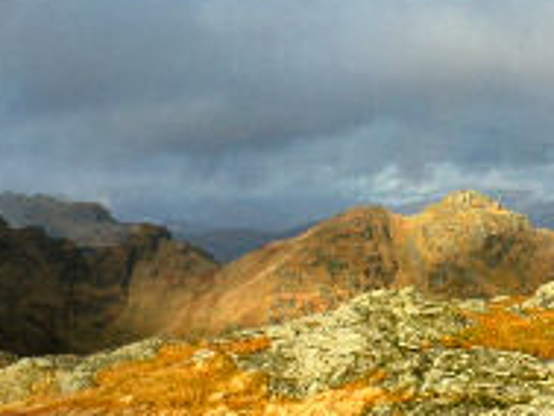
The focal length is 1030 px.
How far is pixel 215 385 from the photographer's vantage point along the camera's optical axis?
239 ft

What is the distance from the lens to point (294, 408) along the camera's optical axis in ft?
209

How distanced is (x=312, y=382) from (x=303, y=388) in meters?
0.65

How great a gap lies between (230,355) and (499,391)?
2431 cm

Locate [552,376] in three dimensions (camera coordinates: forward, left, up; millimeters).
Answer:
(61298, -14343, -9253)

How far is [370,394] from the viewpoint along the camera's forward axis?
2419 inches

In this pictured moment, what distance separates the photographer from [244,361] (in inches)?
2977

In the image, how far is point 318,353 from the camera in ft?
229

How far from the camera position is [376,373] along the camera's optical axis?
64310 mm

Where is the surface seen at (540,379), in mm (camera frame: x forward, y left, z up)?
(61001, -13692, -9389)

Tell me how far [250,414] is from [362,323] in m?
11.4

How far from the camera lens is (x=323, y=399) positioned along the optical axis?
62.9 m

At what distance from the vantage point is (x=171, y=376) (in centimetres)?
7818

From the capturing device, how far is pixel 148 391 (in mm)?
75283

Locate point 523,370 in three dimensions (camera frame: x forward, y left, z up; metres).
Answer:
(62.27, -13.07, -9.12)
